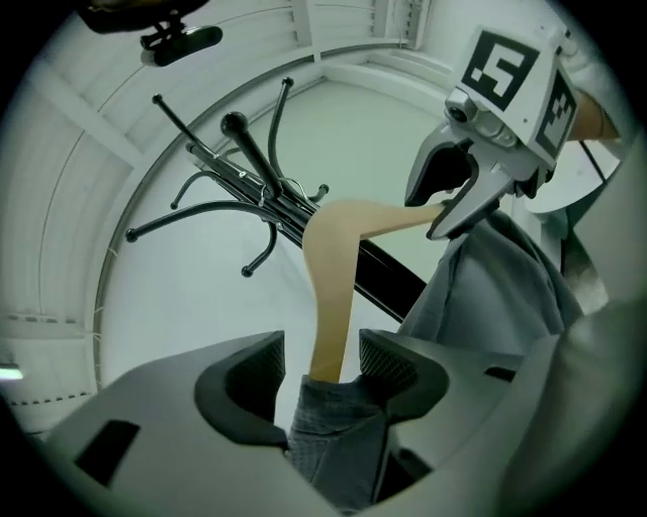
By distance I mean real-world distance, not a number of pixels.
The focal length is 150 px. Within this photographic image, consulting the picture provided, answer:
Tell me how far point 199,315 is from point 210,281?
0.540 ft

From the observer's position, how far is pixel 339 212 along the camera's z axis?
124 millimetres

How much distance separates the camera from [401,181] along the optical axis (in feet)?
2.329

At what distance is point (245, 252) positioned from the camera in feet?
1.833

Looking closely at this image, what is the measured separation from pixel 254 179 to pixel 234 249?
17.68 inches

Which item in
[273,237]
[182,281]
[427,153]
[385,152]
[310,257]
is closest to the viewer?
[310,257]

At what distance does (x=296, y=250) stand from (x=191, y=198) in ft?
2.430

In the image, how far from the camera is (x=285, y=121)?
92.4cm

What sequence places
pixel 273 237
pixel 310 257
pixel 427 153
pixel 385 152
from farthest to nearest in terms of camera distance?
pixel 385 152 → pixel 273 237 → pixel 427 153 → pixel 310 257

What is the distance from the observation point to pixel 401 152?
29.85 inches

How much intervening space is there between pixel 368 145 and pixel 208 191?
0.951m

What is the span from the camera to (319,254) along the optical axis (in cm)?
11.2

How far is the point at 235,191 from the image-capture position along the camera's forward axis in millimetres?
234

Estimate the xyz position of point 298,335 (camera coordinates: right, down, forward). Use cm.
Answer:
(-8.5, 26.2, 46.6)

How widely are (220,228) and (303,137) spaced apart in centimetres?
77.5

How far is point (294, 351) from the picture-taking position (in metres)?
0.457

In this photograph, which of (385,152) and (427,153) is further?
(385,152)

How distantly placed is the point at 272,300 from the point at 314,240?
459mm

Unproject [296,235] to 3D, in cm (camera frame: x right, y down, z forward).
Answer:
(-3.9, -2.9, 21.0)

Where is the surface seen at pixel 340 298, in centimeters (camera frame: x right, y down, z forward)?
(1.1, 2.9, 10.4)

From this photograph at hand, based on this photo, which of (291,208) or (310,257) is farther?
(291,208)

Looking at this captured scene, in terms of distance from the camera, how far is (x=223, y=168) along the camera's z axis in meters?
0.229

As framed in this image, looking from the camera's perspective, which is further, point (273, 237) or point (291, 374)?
point (291, 374)
